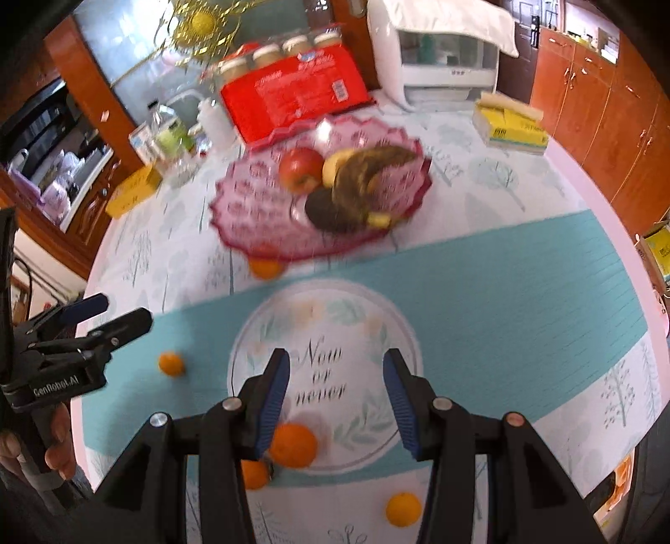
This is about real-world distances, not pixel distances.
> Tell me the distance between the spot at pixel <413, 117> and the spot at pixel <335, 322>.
Approximately 442 millimetres.
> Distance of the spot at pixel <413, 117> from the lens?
The camera is 420 millimetres from the spot at pixel <413, 117>.
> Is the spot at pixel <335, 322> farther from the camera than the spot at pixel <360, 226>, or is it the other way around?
It's the spot at pixel <335, 322>.
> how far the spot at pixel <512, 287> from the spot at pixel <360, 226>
Estimated: 188 millimetres.
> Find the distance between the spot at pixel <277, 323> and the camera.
The camera is 275 millimetres from the spot at pixel <277, 323>.
